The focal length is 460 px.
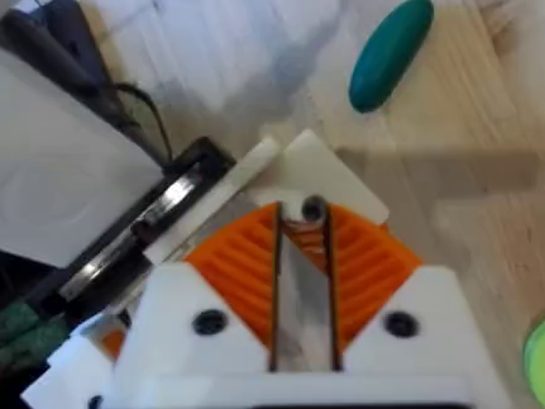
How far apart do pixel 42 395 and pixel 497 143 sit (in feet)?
1.06

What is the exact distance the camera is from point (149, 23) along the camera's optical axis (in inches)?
15.02

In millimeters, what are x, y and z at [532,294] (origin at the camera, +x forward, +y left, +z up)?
(342, -198, -68)

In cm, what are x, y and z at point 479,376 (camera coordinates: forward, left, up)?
(10.7, -4.9, -4.1)

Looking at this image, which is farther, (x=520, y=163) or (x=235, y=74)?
(x=235, y=74)

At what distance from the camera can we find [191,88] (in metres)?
0.38

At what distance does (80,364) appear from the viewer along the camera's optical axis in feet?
0.68

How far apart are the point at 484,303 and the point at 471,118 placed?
5.60 inches

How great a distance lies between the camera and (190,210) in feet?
0.61

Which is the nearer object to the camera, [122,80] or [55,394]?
[55,394]

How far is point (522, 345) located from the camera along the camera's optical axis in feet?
1.14

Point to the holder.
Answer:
[161,220]

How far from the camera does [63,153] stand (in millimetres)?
158

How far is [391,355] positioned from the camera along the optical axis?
114 millimetres

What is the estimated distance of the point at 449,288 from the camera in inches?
5.40

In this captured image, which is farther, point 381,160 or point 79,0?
point 79,0

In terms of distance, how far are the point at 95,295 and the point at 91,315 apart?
0.066 feet

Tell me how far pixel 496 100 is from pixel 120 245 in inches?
11.14

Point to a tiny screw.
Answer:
(312, 210)
